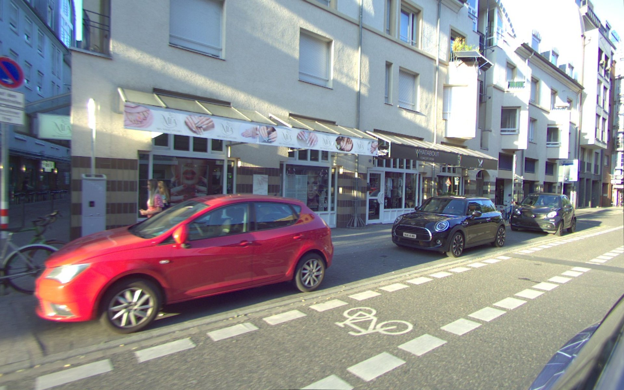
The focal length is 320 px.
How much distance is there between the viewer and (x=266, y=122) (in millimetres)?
8366

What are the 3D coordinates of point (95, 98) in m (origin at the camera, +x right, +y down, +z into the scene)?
(-4.76, -1.99, 7.23)

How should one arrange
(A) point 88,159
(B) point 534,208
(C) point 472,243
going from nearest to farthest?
(A) point 88,159 → (C) point 472,243 → (B) point 534,208

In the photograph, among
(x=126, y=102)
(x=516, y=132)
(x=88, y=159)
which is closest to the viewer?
(x=126, y=102)

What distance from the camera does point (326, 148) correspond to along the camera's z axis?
9563 mm

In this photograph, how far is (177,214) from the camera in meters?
4.36

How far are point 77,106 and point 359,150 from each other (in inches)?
295

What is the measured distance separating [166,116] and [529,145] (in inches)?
930

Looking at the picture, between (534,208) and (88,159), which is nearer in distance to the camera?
(88,159)

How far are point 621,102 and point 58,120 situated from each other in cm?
5085

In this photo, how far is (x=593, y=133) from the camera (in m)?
28.8

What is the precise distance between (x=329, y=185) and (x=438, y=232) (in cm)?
487

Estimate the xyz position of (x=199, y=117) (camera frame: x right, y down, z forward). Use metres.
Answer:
(-2.46, -1.60, 7.33)

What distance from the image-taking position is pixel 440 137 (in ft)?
50.7

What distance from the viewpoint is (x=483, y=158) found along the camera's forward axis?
1538 cm

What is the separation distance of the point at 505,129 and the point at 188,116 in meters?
22.3

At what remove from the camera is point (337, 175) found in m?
11.9

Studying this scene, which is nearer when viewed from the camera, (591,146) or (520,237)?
(520,237)

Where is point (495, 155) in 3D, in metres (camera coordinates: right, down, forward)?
(10.98, -2.04, 18.93)

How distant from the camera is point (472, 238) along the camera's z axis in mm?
8171

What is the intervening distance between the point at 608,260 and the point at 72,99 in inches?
482

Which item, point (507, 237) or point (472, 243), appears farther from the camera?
point (507, 237)

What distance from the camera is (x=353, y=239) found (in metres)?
9.51
